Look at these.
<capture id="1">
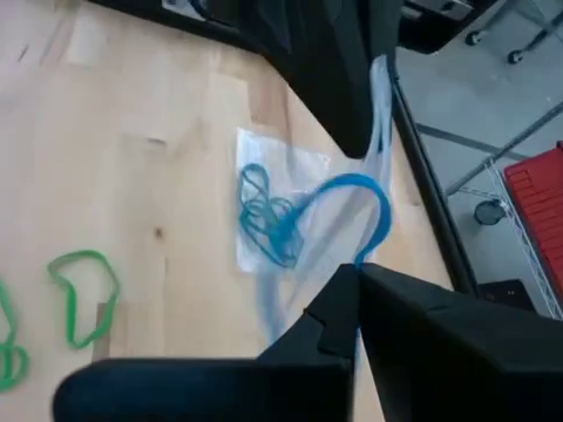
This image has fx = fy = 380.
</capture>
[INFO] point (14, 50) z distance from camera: 35.4 cm.
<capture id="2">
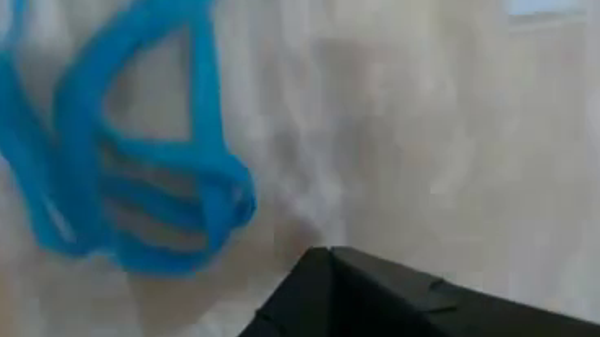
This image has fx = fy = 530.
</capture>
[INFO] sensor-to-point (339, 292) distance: 8.9 cm.
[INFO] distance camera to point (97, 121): 10.1 cm.
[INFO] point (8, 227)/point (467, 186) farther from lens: Point (467, 186).
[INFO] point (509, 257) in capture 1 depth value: 169.7 cm.
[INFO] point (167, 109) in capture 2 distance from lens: 10.7 cm.
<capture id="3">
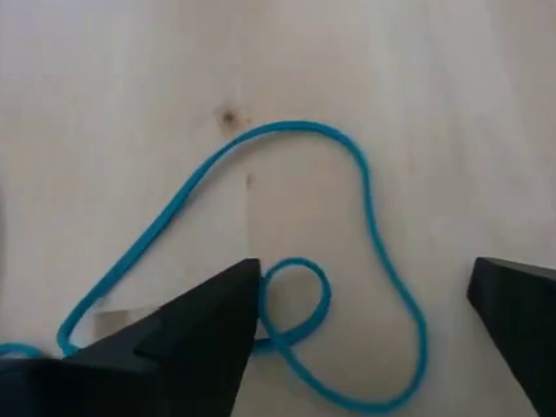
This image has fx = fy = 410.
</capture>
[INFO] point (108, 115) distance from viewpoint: 14.0 cm.
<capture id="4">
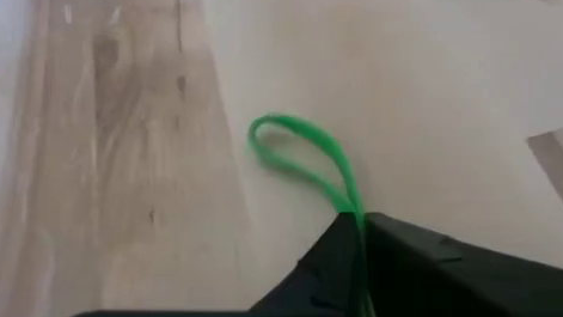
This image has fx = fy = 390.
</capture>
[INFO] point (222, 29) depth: 12.7 cm.
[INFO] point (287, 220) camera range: 10.0 cm.
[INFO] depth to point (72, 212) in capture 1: 30.0 cm.
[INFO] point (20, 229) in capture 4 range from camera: 10.8 cm.
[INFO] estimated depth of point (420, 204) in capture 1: 47.6 cm.
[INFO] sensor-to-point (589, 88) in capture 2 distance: 13.5 cm.
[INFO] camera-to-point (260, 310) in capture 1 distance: 31.7 cm.
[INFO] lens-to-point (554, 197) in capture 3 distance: 10.5 cm.
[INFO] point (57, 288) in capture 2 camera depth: 10.1 cm.
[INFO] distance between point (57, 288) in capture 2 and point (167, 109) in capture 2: 4.1 cm.
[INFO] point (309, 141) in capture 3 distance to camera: 12.4 cm.
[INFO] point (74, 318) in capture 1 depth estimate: 26.4 cm.
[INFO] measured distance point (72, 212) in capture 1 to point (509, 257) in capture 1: 187.8 cm.
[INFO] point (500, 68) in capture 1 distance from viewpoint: 294.6 cm.
